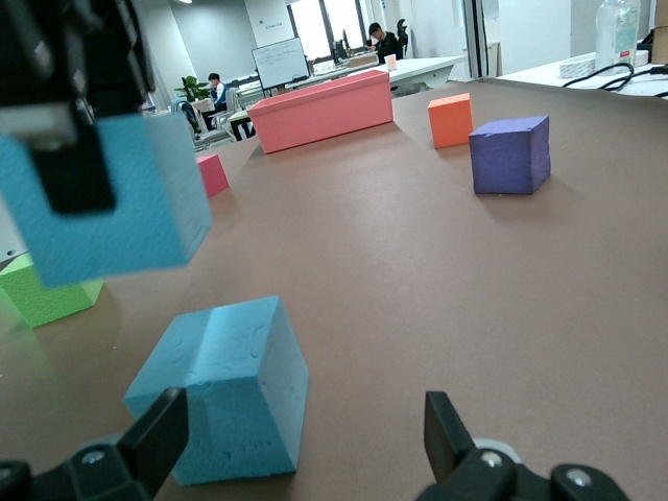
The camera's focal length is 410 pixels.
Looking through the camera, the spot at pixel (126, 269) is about 19 centimeters away.
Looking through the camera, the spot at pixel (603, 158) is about 43 centimeters away.
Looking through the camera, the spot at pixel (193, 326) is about 21 centimeters away.
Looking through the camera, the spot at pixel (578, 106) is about 64 centimeters away.
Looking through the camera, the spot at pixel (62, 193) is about 17 centimeters away.
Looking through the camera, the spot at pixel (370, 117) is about 90 centimeters away.
